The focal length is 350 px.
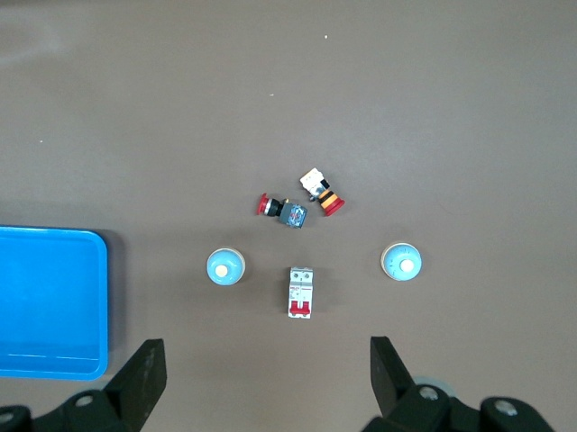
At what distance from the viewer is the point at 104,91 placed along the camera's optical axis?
22.99 inches

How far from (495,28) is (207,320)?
0.681m

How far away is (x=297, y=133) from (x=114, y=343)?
19.44 inches

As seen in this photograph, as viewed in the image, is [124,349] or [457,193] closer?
[457,193]

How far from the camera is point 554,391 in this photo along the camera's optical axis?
60.1 cm

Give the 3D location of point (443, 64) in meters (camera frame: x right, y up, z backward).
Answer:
(0.247, 0.249, -0.561)

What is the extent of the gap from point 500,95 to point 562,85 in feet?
0.318

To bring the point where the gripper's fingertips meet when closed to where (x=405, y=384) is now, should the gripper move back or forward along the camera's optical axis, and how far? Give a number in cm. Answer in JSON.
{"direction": "back", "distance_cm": 5.0}

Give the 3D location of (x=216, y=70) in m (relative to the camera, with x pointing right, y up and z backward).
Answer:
(-0.122, 0.243, -0.574)

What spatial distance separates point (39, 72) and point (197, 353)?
0.555 m

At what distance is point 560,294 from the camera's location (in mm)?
586

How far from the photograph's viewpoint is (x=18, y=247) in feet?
1.998

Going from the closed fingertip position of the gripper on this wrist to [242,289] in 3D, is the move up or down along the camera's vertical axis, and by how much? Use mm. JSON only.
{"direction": "down", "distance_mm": 65}

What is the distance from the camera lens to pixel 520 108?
563 millimetres

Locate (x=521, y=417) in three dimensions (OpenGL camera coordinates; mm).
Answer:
(61, -53, -91)

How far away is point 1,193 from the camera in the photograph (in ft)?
1.985

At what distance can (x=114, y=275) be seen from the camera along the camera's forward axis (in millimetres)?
612

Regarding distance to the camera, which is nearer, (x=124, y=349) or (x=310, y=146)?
(x=310, y=146)

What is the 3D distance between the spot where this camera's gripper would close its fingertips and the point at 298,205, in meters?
0.408

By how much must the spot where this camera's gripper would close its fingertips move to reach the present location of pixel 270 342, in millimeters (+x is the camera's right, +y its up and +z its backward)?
(-25, -160, -448)

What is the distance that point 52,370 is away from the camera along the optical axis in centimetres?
60.7

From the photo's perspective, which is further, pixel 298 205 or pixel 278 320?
pixel 278 320

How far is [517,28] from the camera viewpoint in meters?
0.552

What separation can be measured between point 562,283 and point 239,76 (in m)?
0.643

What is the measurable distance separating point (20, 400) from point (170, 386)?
285 millimetres
